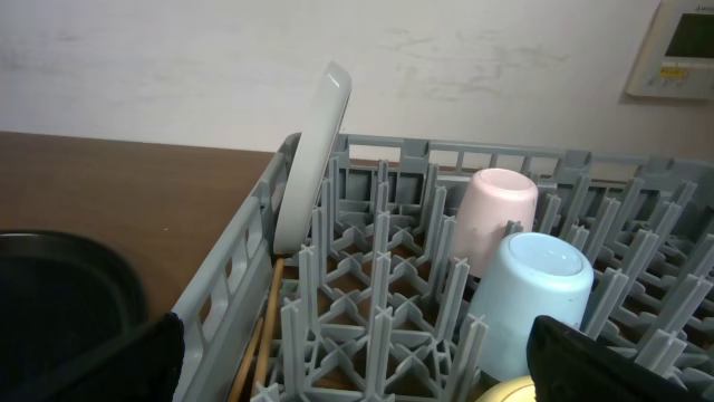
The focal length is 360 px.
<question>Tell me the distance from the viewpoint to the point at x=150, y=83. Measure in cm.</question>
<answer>60.8 cm.</answer>
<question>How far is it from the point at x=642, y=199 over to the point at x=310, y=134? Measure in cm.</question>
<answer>43.0 cm.</answer>
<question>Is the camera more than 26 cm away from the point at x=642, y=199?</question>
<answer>Yep.</answer>
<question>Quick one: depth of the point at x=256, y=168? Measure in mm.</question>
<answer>584 mm.</answer>
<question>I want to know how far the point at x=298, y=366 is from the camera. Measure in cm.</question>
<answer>23.0 cm.</answer>
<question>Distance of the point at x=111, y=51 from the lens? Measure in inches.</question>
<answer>23.1 in.</answer>
